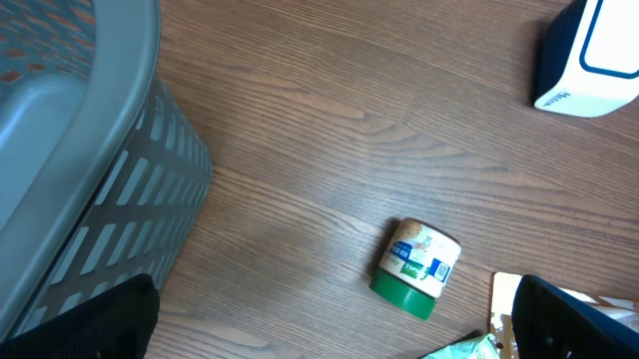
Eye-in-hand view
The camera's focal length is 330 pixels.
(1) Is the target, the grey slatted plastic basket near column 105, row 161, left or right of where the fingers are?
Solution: left
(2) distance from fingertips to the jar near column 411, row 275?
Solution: 0.235 m
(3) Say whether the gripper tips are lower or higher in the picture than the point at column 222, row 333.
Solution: higher
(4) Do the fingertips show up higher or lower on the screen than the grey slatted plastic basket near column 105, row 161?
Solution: lower
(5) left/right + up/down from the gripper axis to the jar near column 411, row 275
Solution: 0.086 m to the right and 0.144 m down
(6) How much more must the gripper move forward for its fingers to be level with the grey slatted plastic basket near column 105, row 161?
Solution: 0.021 m
